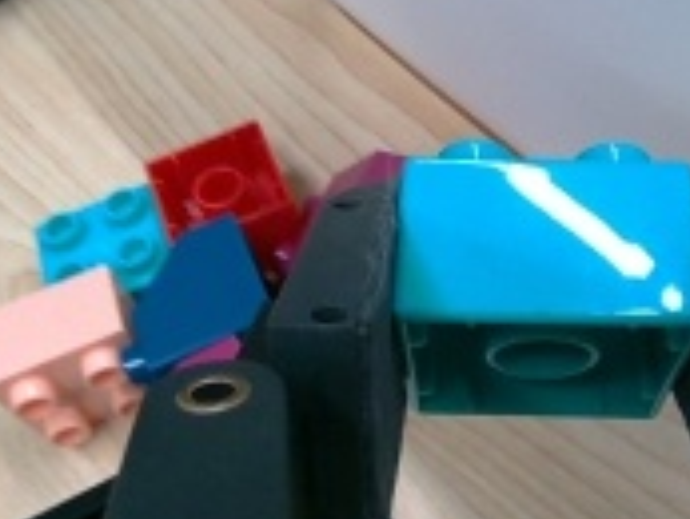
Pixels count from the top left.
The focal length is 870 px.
Determine whether the teal brick seen at column 548, row 277 is located at a distance greater than 16 centimeters from the camera.
Answer: No.
What is the distance between the camera and the spot at column 592, row 245?
Answer: Roughly 9.2 centimeters.
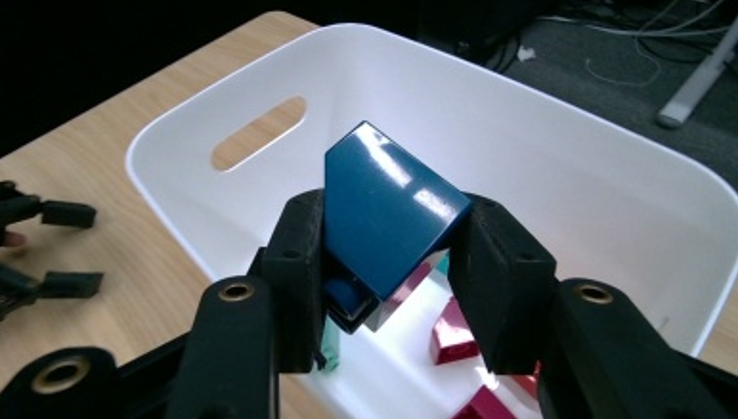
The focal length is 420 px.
Determine whether the spot at column 584, row 154 is located at a distance greater than 13 centimeters from the camera.
Answer: Yes.
What is the distance between the camera and the blue brick seen at column 385, row 207?
Answer: Roughly 9.4 centimeters.
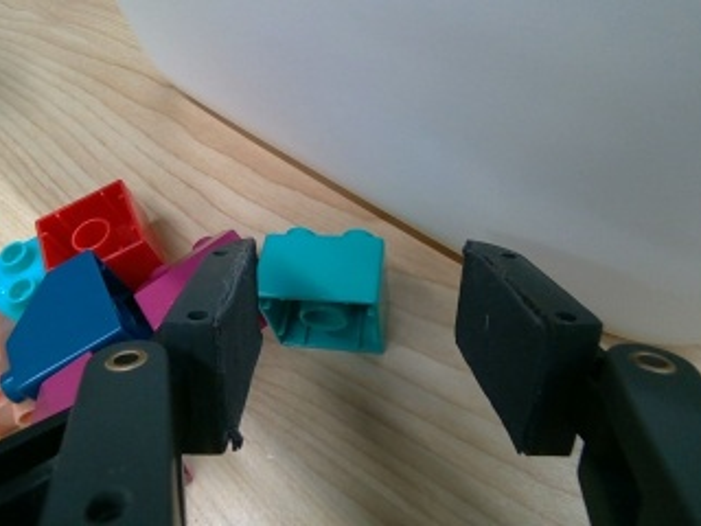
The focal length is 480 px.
Determine whether the teal brick seen at column 323, row 292 is located at a distance greater than 20 centimeters from the camera.
Answer: No.
What is the distance between the camera and the red brick seen at column 95, row 229?
Answer: Roughly 15.2 centimeters.
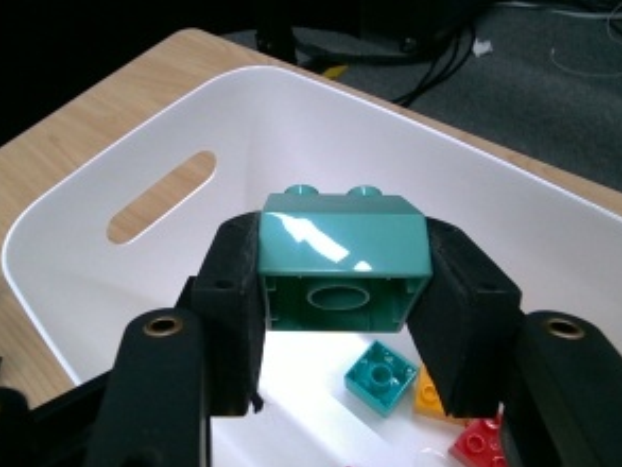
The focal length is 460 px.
Determine whether the spot at column 529, row 117 is located at a distance greater than 100 centimeters from the camera.
Answer: Yes.
What is the distance between the camera and the spot at column 383, row 298?
Answer: Roughly 11.0 centimeters.
